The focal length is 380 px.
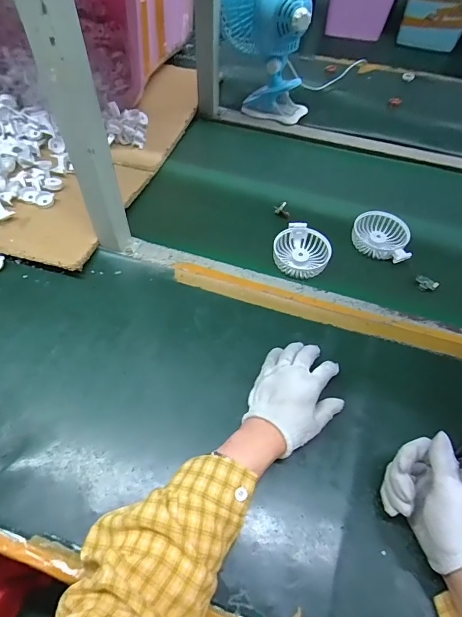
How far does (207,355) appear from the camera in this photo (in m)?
0.518

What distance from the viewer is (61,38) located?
360mm

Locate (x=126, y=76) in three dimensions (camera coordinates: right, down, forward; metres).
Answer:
(-0.217, -0.478, 0.779)

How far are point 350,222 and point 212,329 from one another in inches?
11.49

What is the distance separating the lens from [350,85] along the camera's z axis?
864mm

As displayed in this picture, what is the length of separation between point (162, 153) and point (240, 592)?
2.238ft

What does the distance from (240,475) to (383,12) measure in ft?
7.022

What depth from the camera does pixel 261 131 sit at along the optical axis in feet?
2.672

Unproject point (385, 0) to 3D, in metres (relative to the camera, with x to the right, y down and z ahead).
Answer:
(0.691, -1.375, 1.688)

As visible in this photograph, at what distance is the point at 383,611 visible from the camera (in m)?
0.365

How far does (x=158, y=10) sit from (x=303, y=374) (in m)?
0.773

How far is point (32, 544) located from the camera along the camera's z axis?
1.262 ft

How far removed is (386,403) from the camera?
18.98 inches

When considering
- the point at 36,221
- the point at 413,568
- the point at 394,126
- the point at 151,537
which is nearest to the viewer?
the point at 151,537

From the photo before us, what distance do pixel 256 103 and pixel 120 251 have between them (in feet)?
1.493

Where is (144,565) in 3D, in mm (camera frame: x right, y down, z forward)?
(-73, 217, 319)

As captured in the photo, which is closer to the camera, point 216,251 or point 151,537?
point 151,537

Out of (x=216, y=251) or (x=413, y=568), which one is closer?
(x=413, y=568)

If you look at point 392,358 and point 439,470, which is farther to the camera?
point 392,358

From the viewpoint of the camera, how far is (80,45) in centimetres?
37.9

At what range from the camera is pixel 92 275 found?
1.879 ft

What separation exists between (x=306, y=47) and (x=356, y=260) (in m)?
2.136

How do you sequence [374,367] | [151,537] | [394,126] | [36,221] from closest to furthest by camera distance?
1. [151,537]
2. [374,367]
3. [36,221]
4. [394,126]
